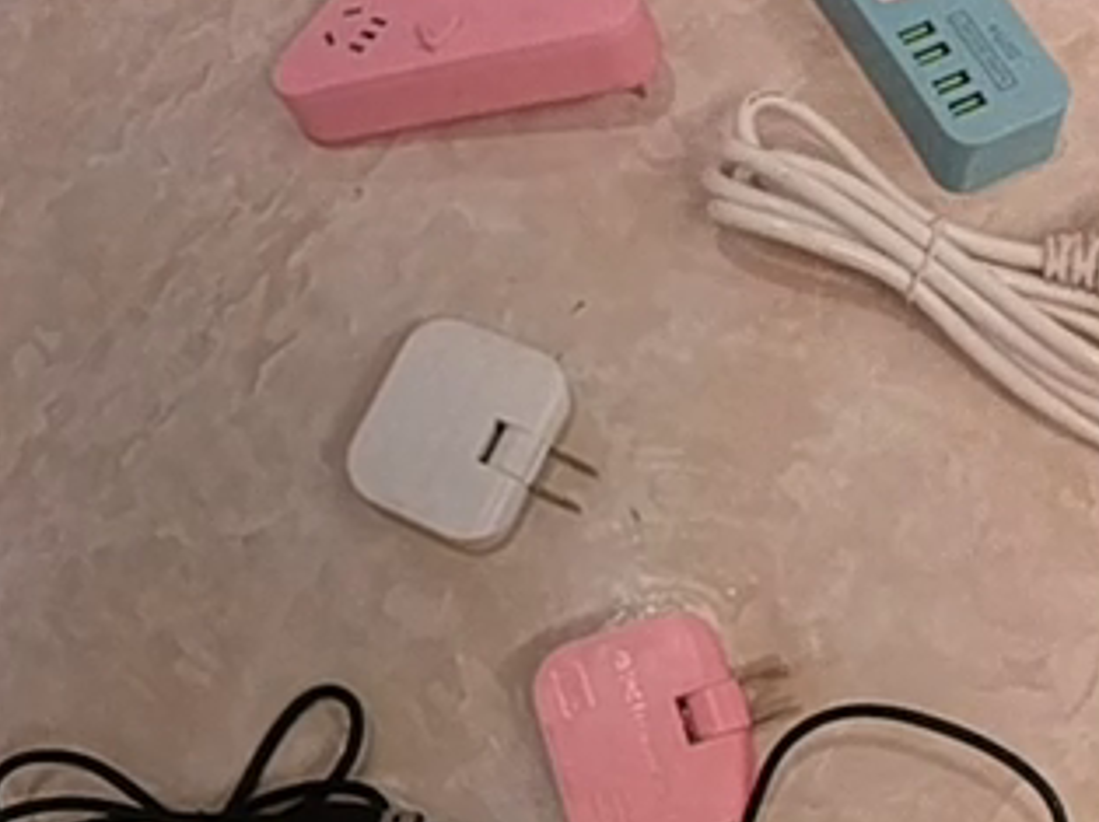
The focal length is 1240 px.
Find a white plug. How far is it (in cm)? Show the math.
Pixel: (463, 421)
Endpoints: (437, 532), (524, 345)
Apparent size = sqrt((524 - 437)**2 + (532 - 345)**2) = 206 px
True size ~ 6.5 cm
Depth = focal length * true size / apparent size = 1240 * 6.5 / 206 = 39.1 cm
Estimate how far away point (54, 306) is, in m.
0.463
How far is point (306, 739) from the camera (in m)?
0.387
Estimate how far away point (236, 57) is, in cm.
47.0
